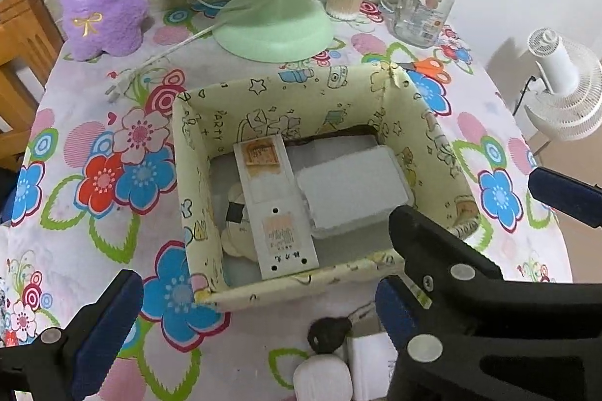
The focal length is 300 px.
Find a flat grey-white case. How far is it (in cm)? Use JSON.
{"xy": [353, 186], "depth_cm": 22.5}
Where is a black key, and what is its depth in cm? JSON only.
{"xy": [328, 335], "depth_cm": 22.9}
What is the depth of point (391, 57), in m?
0.38
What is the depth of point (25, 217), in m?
0.28
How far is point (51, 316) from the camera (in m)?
0.23
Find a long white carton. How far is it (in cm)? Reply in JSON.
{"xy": [272, 200], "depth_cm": 24.2}
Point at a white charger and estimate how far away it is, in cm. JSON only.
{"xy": [370, 367], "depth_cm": 19.8}
